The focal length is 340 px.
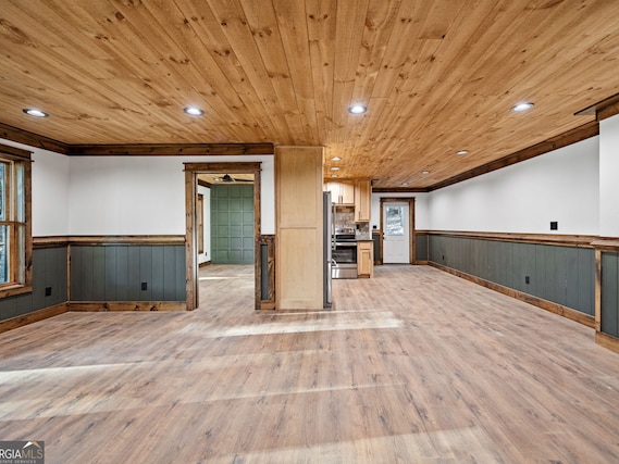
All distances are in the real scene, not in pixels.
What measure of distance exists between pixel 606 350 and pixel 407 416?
2408mm

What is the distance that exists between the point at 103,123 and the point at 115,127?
17 centimetres

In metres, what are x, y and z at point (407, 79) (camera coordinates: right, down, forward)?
(0.76, -1.18, 2.61)

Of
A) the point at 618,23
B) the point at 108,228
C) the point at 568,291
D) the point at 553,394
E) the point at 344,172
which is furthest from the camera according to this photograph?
the point at 344,172

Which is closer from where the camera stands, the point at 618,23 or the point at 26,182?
the point at 618,23

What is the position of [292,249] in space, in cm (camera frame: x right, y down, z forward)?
(-24, 25, 482)

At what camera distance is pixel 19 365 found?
301 cm

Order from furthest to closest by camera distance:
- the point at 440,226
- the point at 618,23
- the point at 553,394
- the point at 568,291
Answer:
1. the point at 440,226
2. the point at 568,291
3. the point at 553,394
4. the point at 618,23

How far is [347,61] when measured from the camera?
2329 mm

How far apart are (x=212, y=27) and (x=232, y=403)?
236 centimetres

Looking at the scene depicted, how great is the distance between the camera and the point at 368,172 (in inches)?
284

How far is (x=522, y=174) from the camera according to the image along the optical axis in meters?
5.38

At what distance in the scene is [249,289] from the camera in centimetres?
647

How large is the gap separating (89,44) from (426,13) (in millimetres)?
2050

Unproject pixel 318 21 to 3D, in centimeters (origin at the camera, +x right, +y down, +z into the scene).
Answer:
(5, -118, 189)

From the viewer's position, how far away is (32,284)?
439cm

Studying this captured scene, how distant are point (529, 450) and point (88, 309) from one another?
211 inches

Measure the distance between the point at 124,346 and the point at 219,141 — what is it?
2.75 meters

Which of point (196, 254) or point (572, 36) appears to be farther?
point (196, 254)

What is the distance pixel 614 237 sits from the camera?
307cm

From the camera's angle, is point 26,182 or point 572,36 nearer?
point 572,36

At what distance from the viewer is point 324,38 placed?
6.75ft

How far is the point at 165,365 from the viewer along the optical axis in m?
2.97
